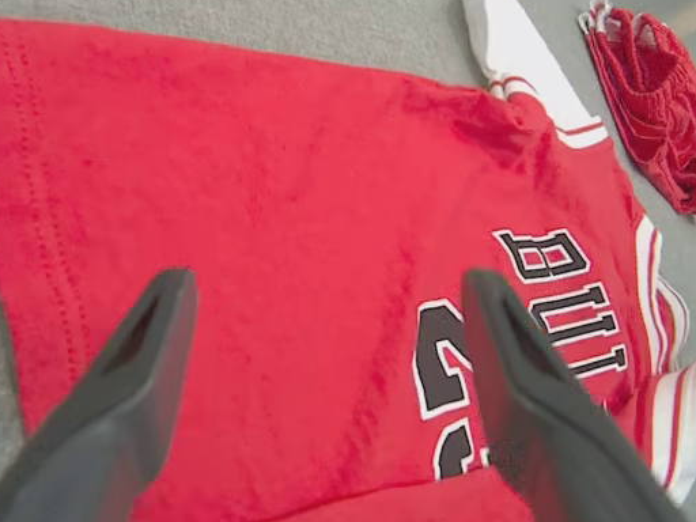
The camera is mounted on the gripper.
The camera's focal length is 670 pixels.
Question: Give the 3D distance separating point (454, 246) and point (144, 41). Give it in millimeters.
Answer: It comes to 146 millimeters.

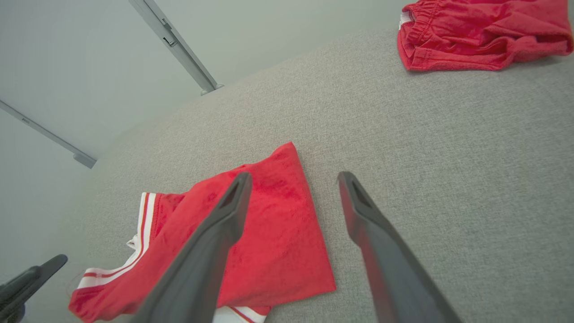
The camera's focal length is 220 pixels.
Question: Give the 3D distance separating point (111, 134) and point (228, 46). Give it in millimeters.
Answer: It comes to 796 millimeters.

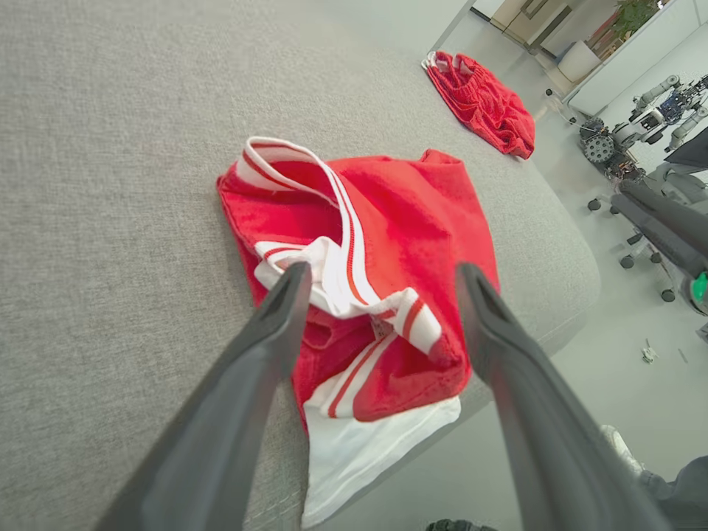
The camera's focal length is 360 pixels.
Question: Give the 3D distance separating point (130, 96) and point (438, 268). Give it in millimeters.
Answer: It comes to 184 millimeters.

